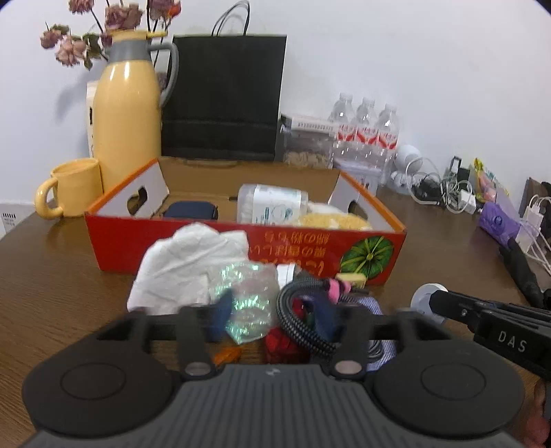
(1) Report the depth value at the spot at pixel <345, 400>. Answer in a sentence.
Solution: The distance from the camera to the spot at pixel <345, 400> is 4.7 cm.
(2) Range to the spot at pixel <370, 141>? Answer in a sentence.
Solution: The distance between the lens and the spot at pixel <370, 141> is 58.5 cm.
(3) Which object, the spot at pixel <127, 163> or the spot at pixel <269, 75>, has more distance to the camera? Answer in a sentence.
Solution: As for the spot at pixel <127, 163> and the spot at pixel <269, 75>, the farther away is the spot at pixel <269, 75>.
(4) How far do you reckon the spot at pixel <269, 75> is from the spot at pixel <459, 215>? Answer in a sentence.
Solution: A straight line from the spot at pixel <269, 75> to the spot at pixel <459, 215> would be 57.9 cm long.
(5) Find the depth of the spot at pixel <320, 180>. Answer in a sentence.
Solution: From the viewpoint of this photo, the spot at pixel <320, 180> is 44.1 cm away.
(6) How far off is the spot at pixel <459, 215> from whoever took this picture? Answer in a sentence.
Solution: In camera coordinates, the spot at pixel <459, 215> has a depth of 54.9 cm.
(7) Are the camera and the spot at pixel <391, 95> separated by more than 40 cm? True or false?
Solution: True
(8) Roughly how far is the spot at pixel <127, 163> from the spot at pixel <391, 95> in the actual scene? Answer in a sentence.
Solution: A string stretched from the spot at pixel <127, 163> to the spot at pixel <391, 95> would measure 65.2 cm.
